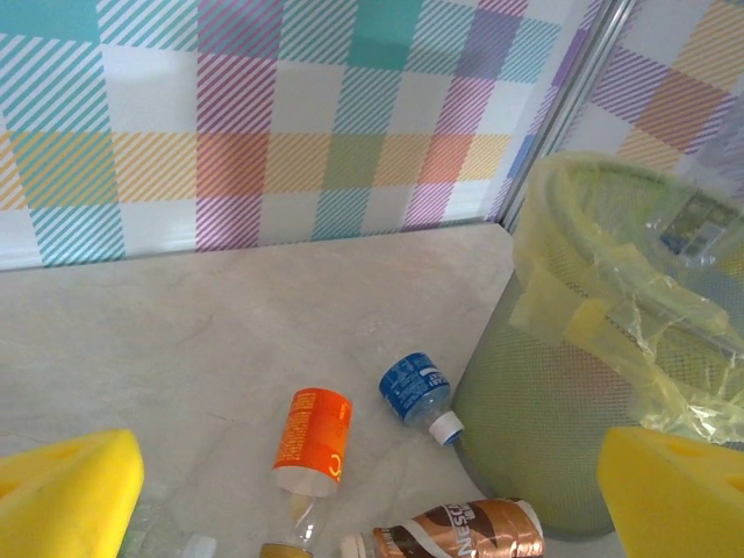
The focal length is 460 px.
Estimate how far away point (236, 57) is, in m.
0.487
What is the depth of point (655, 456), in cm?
7.7
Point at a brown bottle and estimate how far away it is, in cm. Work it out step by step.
Location: (484, 528)
Endpoints: (376, 528), (541, 528)
Apparent size = 541 − 376 = 165 px
True size ≈ 13.5 cm
Distance = focal length × true size ÷ apparent size = 460 × 13.5 ÷ 165 = 37.6 cm
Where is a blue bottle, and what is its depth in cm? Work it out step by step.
Location: (416, 390)
Endpoints: (395, 365), (456, 438)
Apparent size = √((456 − 395)² + (438 − 365)²) = 95 px
True size ≈ 9.3 cm
Distance = focal length × true size ÷ apparent size = 460 × 9.3 ÷ 95 = 45.0 cm
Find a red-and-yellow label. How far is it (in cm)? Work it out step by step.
Location: (316, 429)
Endpoints: (307, 468), (325, 390)
Apparent size = √((325 − 307)² + (468 − 390)²) = 80 px
True size ≈ 7.1 cm
Distance = focal length × true size ÷ apparent size = 460 × 7.1 ÷ 80 = 40.8 cm
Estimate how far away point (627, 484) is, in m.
0.085
